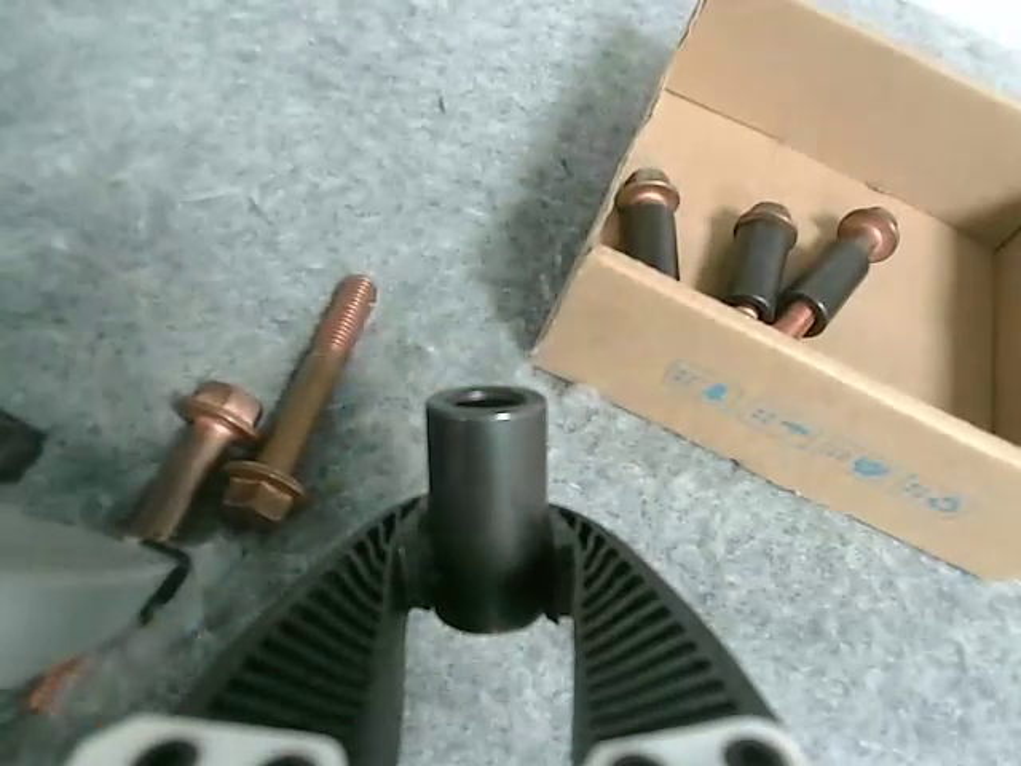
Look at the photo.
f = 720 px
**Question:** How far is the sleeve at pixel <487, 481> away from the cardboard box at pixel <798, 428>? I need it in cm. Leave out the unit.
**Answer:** 10.3

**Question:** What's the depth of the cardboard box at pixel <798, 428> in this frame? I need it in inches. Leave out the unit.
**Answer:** 7.1

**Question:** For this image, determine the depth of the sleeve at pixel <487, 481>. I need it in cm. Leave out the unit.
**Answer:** 11.0

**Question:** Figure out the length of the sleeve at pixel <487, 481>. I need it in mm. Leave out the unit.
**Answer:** 40

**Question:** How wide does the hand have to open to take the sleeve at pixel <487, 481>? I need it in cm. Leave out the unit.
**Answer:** 2.0

